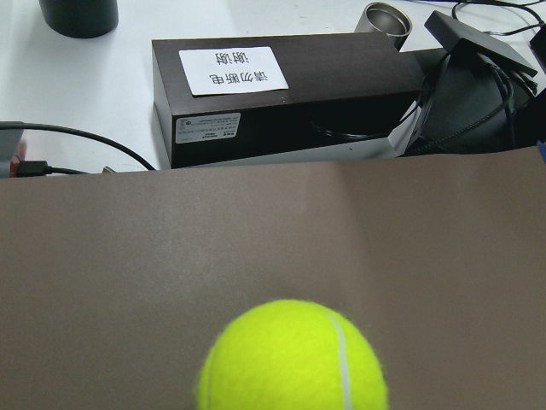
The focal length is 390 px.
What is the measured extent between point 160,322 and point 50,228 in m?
0.07

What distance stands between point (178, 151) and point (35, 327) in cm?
18.4

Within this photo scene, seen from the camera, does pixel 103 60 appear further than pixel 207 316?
Yes

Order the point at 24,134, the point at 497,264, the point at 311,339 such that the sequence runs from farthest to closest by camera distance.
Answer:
the point at 24,134, the point at 497,264, the point at 311,339

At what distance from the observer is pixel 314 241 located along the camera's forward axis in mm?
222

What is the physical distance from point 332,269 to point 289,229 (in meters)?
0.03

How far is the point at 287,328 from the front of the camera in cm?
13.7

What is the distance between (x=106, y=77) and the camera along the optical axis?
37.8cm

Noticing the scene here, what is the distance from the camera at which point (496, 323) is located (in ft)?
0.73

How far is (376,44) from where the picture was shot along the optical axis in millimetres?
391

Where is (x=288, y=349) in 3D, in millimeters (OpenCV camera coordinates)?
(5, 49, 131)

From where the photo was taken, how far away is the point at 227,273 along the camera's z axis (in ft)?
0.66

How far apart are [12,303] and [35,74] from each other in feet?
0.88

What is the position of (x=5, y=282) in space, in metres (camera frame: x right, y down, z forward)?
(-0.119, 0.035, 0.175)

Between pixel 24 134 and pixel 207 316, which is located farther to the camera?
pixel 24 134

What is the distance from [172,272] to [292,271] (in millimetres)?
62

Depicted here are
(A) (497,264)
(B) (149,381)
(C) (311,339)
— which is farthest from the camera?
(A) (497,264)

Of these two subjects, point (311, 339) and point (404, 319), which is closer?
point (311, 339)

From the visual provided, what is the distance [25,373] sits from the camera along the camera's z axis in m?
0.16

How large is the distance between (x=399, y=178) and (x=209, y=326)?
156 millimetres

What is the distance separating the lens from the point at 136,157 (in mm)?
312

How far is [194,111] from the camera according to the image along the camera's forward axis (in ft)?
0.96

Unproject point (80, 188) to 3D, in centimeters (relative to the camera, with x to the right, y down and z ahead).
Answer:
(-10.0, -0.8, 20.5)
